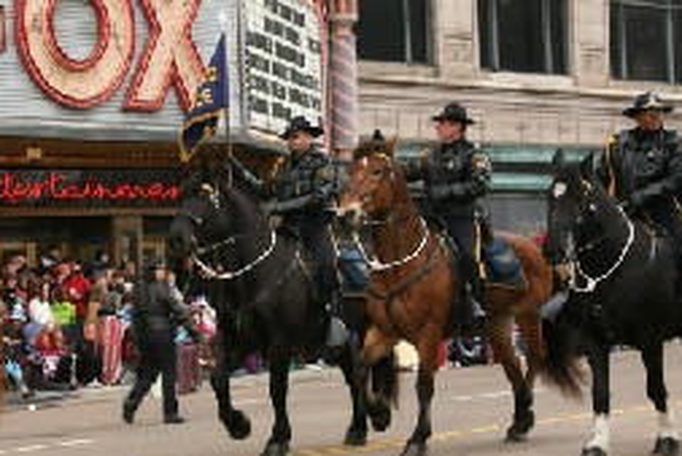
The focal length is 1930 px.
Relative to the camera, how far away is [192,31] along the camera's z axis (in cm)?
3334

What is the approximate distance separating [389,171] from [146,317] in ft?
25.1

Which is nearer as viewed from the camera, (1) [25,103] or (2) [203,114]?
(2) [203,114]

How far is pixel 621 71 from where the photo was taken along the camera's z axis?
172 feet

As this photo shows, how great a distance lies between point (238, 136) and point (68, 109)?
3598 millimetres

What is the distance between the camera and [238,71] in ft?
111

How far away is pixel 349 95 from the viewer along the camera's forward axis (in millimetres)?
39676

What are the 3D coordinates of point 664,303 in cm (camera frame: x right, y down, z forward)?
(264, 62, 1617)

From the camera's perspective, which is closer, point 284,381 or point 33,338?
point 284,381

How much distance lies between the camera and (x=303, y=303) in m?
17.1

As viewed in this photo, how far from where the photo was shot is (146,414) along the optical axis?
2465cm

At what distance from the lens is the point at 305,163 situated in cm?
1748

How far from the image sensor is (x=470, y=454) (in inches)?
654

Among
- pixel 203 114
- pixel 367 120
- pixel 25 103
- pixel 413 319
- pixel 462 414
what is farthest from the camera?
pixel 367 120

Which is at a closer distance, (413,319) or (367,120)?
(413,319)

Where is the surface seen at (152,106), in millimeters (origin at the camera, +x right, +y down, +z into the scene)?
(-3215, -2074, 32849)

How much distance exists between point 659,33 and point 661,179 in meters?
38.4

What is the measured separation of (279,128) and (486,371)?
21.7ft

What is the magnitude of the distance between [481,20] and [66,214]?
14.9 m

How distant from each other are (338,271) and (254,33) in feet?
57.8

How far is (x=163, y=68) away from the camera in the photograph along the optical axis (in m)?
32.9

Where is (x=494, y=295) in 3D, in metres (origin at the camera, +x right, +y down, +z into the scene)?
(1.42, 0.63, 18.19)

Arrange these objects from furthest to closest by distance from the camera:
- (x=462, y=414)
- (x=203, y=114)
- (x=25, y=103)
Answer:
(x=25, y=103), (x=203, y=114), (x=462, y=414)
